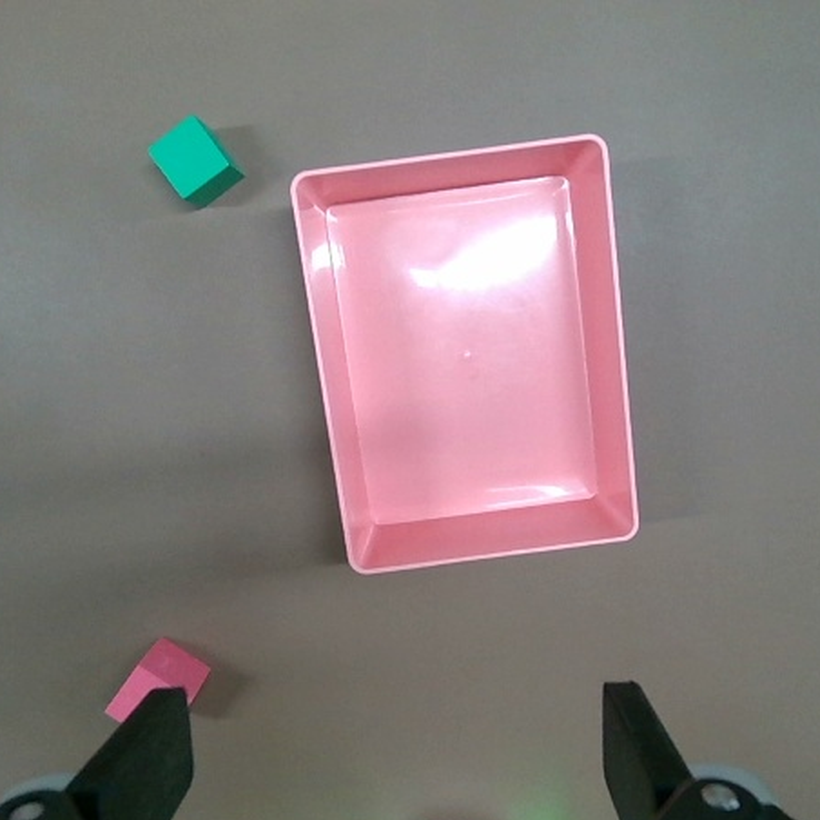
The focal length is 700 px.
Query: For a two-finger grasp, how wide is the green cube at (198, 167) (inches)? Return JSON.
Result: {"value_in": 2.1}
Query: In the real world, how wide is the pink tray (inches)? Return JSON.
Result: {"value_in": 9.7}
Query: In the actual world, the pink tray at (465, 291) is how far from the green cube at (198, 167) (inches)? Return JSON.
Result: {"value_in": 9.7}
